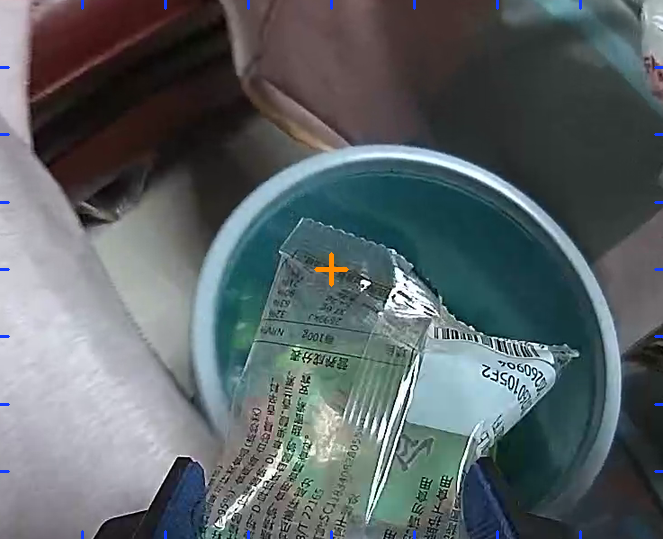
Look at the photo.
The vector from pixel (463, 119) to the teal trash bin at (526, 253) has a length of 0.098 metres.
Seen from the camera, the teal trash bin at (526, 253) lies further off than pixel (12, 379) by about 0.178 metres.
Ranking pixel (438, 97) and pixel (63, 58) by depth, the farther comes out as pixel (63, 58).
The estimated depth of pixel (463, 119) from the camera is 0.352 metres.
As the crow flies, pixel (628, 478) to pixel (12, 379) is 0.475 metres.
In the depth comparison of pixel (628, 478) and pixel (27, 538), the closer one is pixel (27, 538).
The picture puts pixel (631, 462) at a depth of 0.405 metres.
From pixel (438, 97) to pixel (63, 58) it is 0.325 metres.
